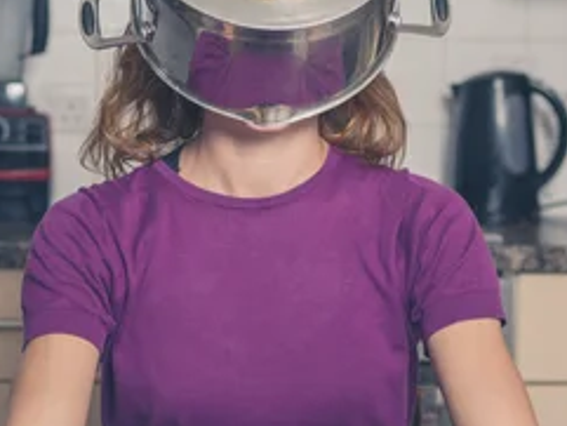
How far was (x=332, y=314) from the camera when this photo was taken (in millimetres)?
1375

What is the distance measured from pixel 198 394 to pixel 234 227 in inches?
5.7

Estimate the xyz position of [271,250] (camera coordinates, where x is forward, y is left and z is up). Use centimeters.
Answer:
(138, 1, -3)

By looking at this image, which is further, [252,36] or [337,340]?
[337,340]

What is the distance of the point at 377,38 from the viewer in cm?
111

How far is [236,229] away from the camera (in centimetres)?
138

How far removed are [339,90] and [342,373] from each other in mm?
332

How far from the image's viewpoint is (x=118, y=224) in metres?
1.39

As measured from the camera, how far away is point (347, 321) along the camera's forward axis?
1380 millimetres

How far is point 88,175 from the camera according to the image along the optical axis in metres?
2.91

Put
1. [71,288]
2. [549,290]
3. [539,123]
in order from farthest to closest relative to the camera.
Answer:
[539,123], [549,290], [71,288]

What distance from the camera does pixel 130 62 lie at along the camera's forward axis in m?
1.45

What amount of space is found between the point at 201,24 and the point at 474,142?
1811 mm

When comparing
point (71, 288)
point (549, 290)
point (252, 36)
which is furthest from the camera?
point (549, 290)

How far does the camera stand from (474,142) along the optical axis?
2.82 m

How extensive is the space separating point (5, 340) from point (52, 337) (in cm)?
116

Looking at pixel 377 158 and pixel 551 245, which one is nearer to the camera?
pixel 377 158

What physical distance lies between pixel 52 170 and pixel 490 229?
0.77m

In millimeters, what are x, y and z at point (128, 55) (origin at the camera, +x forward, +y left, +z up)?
(1438, 137, 139)

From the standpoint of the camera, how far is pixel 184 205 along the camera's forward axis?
4.58ft

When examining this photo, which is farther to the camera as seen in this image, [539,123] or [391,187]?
[539,123]

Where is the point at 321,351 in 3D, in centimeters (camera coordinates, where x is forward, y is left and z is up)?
(137, -3, -12)

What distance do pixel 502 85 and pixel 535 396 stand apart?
1.94 ft
